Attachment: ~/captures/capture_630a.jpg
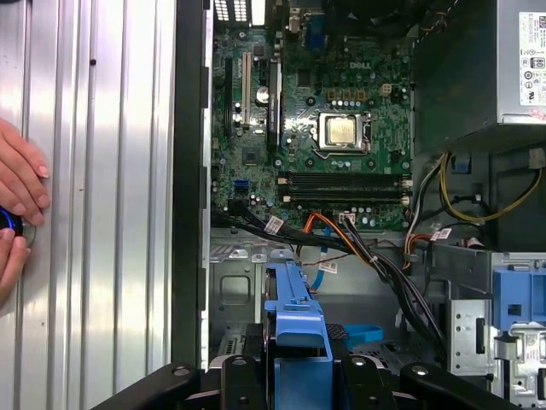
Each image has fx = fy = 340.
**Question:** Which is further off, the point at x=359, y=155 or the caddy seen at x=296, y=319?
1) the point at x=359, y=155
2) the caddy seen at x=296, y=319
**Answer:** 1)

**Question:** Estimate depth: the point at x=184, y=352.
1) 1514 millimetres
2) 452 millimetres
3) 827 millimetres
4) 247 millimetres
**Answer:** 4)

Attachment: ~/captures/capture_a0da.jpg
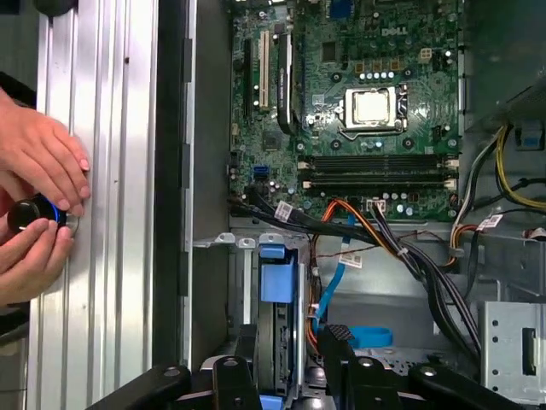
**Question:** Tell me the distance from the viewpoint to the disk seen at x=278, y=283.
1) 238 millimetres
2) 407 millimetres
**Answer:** 1)

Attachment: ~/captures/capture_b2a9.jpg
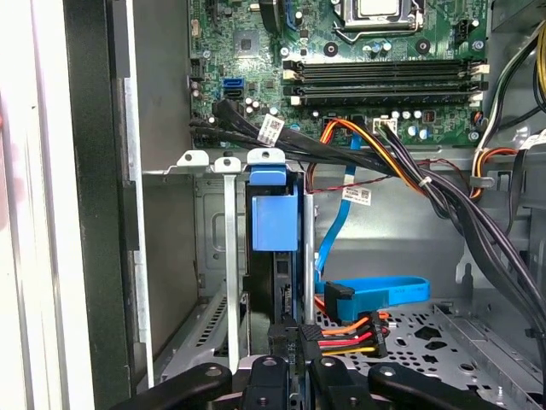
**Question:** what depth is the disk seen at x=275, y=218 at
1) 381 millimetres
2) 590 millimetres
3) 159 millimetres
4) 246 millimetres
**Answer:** 3)

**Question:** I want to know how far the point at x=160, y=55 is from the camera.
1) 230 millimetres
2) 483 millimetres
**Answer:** 1)

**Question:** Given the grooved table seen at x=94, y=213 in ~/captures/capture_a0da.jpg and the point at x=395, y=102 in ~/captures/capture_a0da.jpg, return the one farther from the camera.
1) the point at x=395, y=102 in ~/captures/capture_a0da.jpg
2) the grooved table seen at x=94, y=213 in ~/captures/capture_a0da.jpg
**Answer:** 2)

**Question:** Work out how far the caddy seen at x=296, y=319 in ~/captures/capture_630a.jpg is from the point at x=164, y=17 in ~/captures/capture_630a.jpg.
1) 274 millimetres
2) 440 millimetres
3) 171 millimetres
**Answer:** 2)

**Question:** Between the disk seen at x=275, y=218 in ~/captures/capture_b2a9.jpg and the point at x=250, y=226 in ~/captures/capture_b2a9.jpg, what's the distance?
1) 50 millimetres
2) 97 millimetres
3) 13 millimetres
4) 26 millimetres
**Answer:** 3)

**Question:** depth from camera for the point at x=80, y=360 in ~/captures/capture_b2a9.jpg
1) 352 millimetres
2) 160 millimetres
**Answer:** 1)

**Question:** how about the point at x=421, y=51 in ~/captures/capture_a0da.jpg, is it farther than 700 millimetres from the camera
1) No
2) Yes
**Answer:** 1)

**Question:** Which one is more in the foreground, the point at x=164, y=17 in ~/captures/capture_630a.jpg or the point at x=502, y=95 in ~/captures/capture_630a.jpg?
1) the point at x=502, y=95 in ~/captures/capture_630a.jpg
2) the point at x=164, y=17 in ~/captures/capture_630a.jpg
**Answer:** 1)

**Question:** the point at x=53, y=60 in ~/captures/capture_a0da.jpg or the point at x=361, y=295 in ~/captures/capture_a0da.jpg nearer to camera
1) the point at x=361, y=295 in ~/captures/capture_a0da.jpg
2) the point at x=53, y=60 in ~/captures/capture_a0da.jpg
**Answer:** 1)

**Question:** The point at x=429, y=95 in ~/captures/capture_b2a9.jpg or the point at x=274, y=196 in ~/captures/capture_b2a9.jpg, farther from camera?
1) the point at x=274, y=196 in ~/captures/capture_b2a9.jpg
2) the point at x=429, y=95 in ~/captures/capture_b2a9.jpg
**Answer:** 2)

